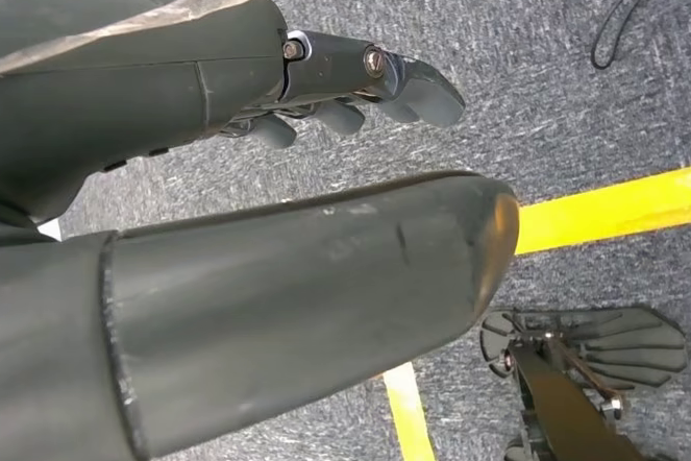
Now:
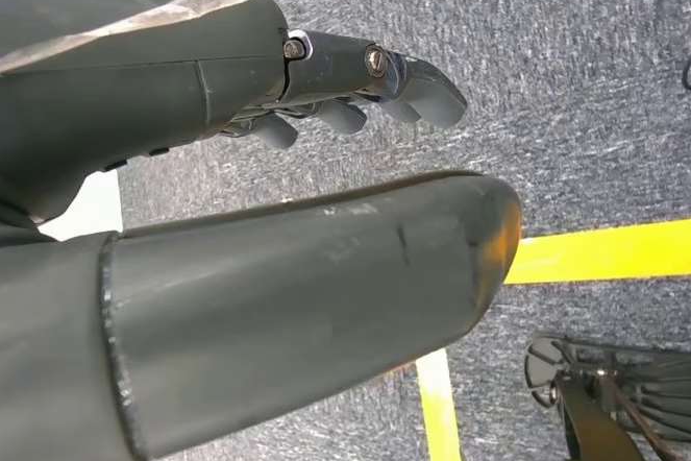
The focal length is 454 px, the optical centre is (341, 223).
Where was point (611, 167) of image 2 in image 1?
[539, 145]
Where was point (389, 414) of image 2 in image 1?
[356, 408]
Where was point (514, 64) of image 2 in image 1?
[444, 57]
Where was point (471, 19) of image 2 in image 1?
[401, 17]
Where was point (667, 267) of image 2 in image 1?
[596, 232]
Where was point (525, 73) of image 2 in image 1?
[455, 64]
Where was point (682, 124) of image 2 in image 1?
[595, 101]
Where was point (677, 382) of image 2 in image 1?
[615, 336]
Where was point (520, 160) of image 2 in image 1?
[458, 146]
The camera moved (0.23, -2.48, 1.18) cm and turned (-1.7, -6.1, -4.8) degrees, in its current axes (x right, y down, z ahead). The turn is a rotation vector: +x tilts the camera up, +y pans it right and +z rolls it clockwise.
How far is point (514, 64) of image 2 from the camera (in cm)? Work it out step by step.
Same point in image 1: (444, 57)
Lens distortion: small
With the camera's turn undone = (444, 57) rotated by (1.7, 6.1, 4.8) degrees = (513, 48)
Disparity in y = 48 − 64 = -16 px
Pixels from centre = 48 − 223 = -175 px
Depth = (focal length × move down − pixels from centre × move ahead) ÷ disparity = (454 × (-2.48) − (-175) × 1.18) ÷ (-16) = (-1125.92 − (-206.5)) ÷ (-16) = -919.42 ÷ (-16) = 57.5 cm
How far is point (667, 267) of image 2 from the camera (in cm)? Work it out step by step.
Same point in image 1: (596, 232)
Lens distortion: small
With the camera's turn undone = (596, 232) rotated by (1.7, 6.1, 4.8) degrees = (662, 244)
Disparity in y = 244 − 267 = -23 px
Pixels from centre = 244 − 223 = 21 px
Depth = (focal length × move down − pixels from centre × move ahead) ÷ disparity = (454 × (-2.48) − 21 × 1.18) ÷ (-23) = (-1125.92 − 24.78) ÷ (-23) = -1150.7 ÷ (-23) = 50.0 cm
